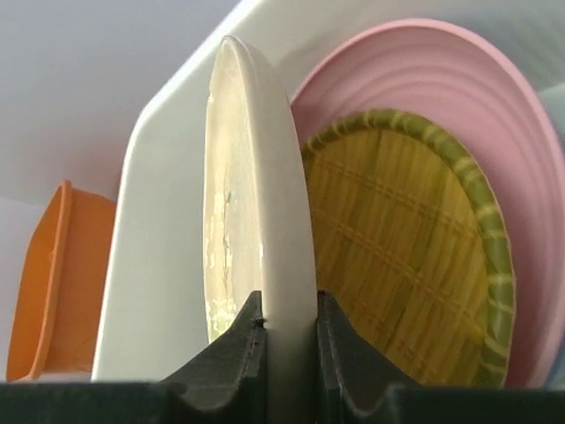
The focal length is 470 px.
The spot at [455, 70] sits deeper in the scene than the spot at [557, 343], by 50 mm.
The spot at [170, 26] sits 397 mm from the camera.
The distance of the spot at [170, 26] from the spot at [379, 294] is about 305 mm.
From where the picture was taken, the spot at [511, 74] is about 145 mm away.
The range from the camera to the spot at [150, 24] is 394 mm.
